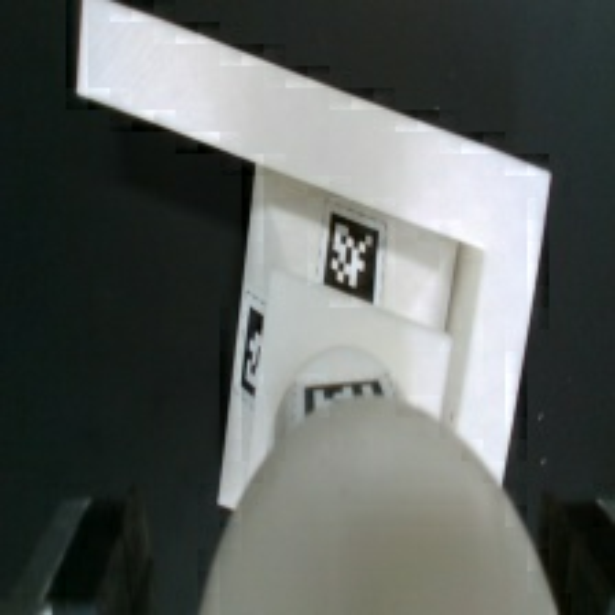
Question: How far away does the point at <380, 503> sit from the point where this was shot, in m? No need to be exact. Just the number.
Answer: 0.07

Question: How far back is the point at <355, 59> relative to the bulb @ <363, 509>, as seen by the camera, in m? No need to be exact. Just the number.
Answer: 0.11

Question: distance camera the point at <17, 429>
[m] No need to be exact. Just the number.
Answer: 0.20

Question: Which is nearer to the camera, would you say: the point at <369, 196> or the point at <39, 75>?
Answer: point at <369, 196>

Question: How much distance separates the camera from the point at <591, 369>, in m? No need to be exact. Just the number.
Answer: 0.19

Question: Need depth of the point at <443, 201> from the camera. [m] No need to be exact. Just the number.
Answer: 0.15

